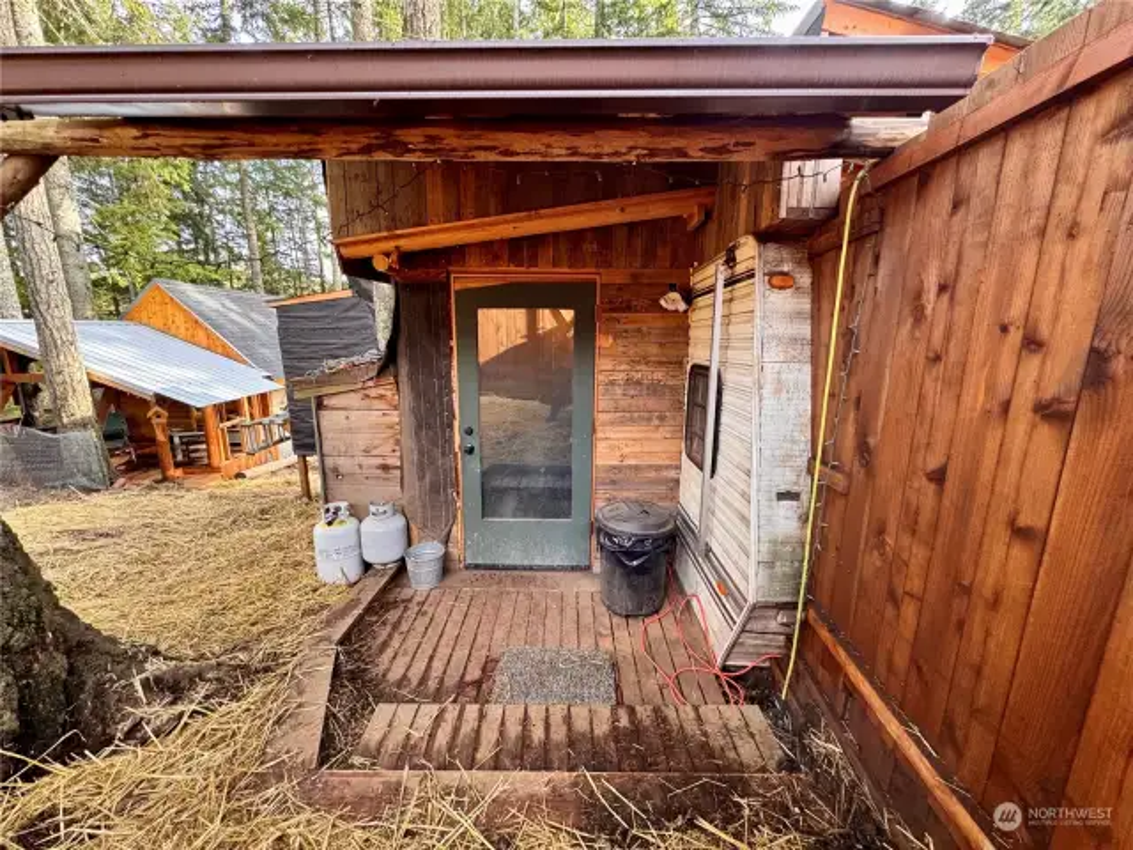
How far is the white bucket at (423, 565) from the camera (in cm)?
326.8
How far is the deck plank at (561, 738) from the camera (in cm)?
189.0
